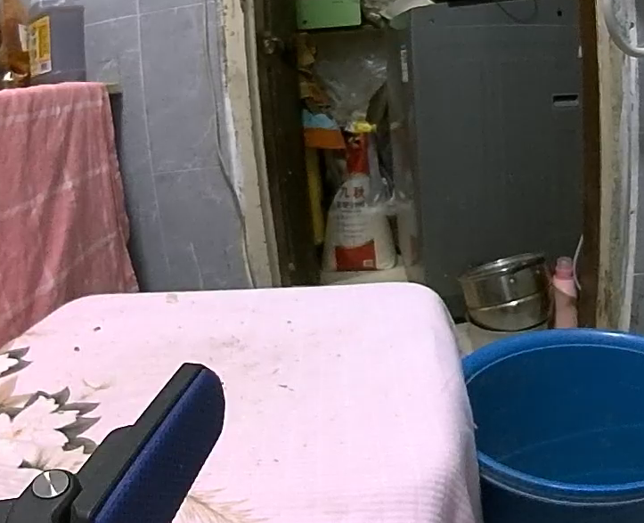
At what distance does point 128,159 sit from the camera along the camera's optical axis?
3.245 feet

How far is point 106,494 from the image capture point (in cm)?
7.9

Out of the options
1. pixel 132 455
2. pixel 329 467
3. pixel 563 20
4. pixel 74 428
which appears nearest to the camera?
pixel 132 455

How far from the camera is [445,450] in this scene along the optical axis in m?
0.308

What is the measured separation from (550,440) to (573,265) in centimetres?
74.6

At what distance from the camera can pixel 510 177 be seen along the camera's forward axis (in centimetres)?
133.4

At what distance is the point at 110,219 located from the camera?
0.875 metres

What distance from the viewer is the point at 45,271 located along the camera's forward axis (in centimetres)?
66.7

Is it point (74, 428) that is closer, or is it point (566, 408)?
point (74, 428)

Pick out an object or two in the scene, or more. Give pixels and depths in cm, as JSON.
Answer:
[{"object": "blue plastic bucket", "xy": [579, 469], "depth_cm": 57.3}]

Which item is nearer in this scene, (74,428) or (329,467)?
(329,467)

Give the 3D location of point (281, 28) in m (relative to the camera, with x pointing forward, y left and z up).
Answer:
(1.682, 0.159, 0.753)

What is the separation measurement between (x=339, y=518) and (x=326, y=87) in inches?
78.78

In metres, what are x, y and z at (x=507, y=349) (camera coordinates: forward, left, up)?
(0.548, -0.191, -0.096)

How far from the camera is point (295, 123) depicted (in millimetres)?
1765

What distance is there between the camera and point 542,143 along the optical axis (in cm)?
130.2

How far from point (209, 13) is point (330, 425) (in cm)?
80.2

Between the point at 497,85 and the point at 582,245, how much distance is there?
0.454m
